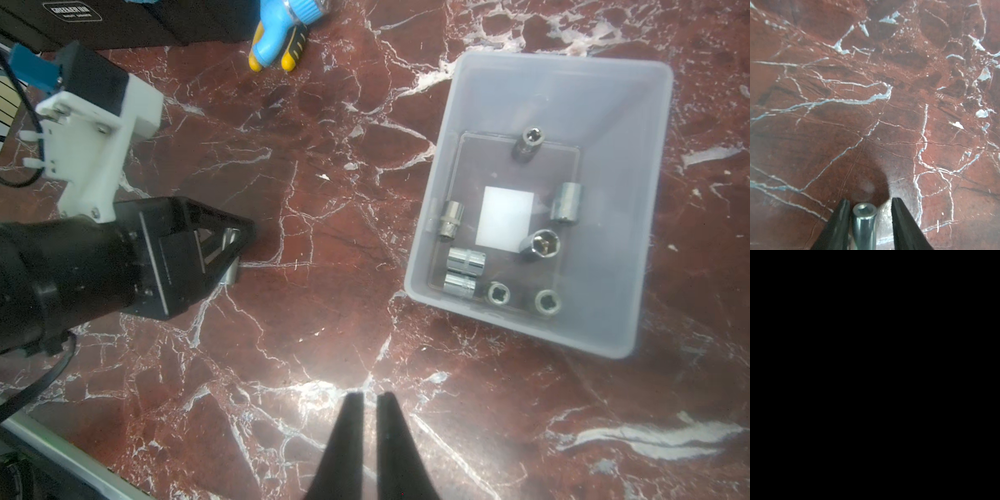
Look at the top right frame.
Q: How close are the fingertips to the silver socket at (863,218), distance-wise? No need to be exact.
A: roughly 0.01 m
